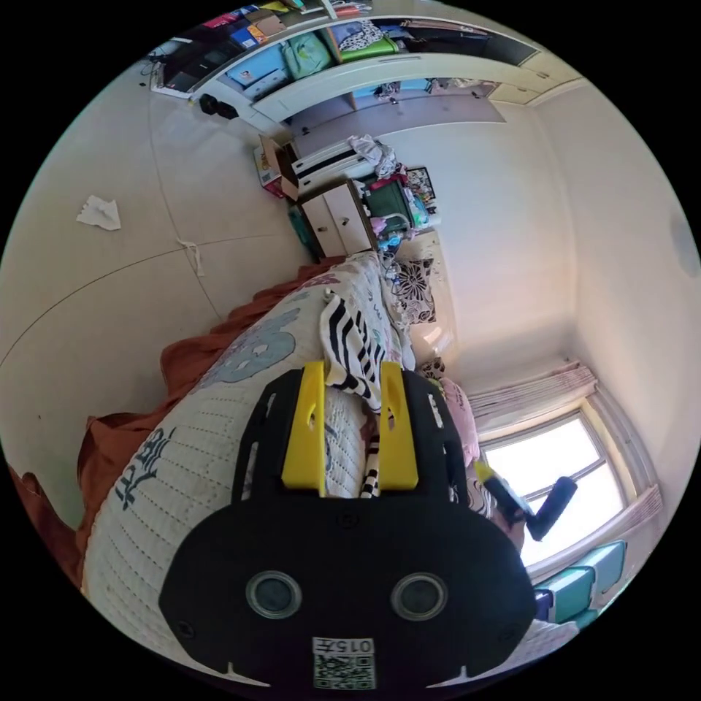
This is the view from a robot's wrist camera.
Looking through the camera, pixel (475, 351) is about 251.6 cm away.
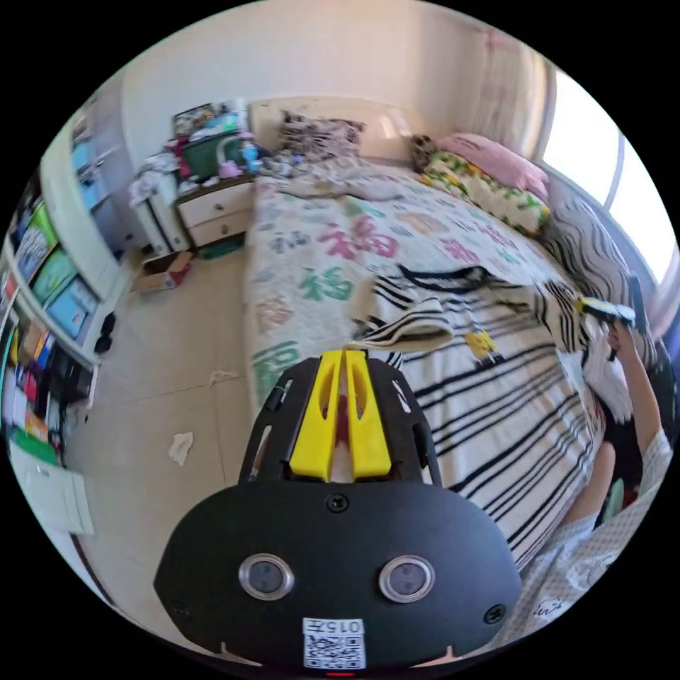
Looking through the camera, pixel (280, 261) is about 49.7 cm away.
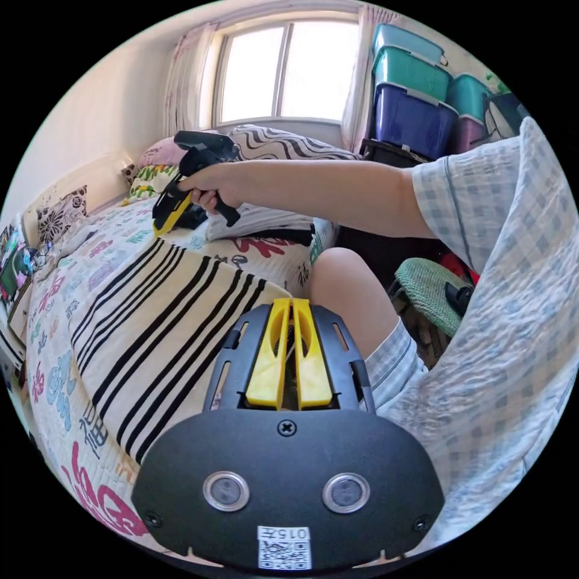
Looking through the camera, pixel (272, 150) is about 84.1 cm away.
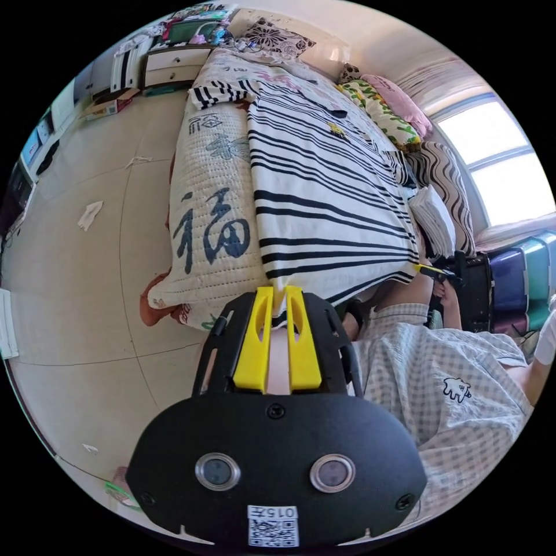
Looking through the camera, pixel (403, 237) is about 42.5 cm away.
